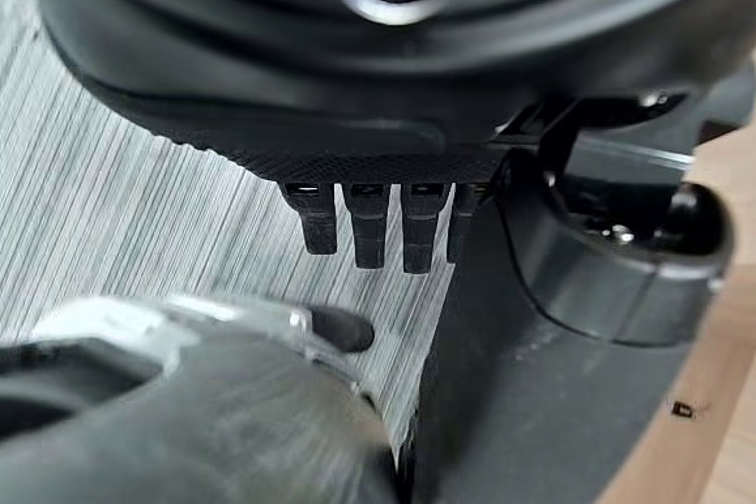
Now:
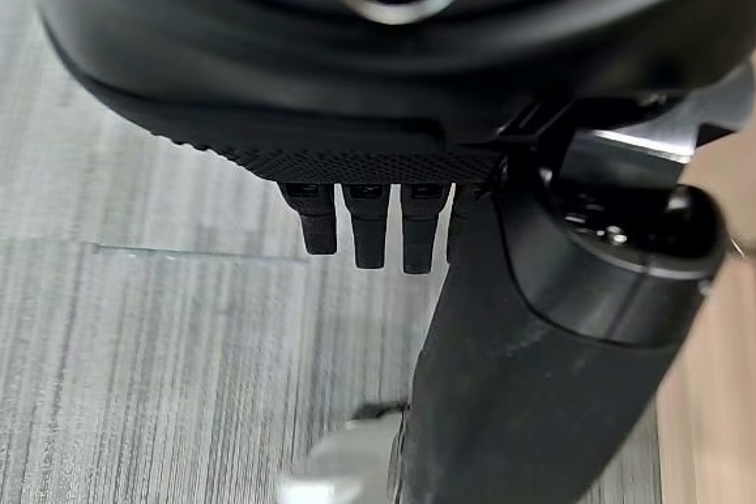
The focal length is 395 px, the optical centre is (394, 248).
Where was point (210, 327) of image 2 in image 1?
[135, 163]
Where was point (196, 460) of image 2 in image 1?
[86, 280]
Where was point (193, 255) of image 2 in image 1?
hidden
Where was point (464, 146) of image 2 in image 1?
on the gripper
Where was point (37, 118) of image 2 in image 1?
out of view
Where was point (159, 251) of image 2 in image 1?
hidden
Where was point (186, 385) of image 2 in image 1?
[94, 209]
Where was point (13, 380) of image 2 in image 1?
out of view
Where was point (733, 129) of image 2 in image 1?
on the gripper
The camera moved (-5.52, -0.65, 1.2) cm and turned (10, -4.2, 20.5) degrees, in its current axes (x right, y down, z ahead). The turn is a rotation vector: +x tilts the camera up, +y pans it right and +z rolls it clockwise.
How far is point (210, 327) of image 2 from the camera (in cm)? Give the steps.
Match in image 1: (135, 163)
Lens distortion: small
Corrected for the turn = (135, 163) rotated by (-10, 4.2, -20.5) degrees = (174, 320)
Disparity in x = 174 - 210 = -36 px
Pixels from centre = 174 - 394 = -220 px
Depth = (focal length · move right - pixels from centre · move ahead) / disparity = (395 · (-5.52) - (-220) · 1.2) / (-36) = (-2180.4 - (-264)) / (-36) = -1916.4 / (-36) = 53.2 cm
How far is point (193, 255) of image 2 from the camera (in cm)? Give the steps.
Match in image 1: hidden, so can't triangulate
Estimated depth ≈ 55.0 cm
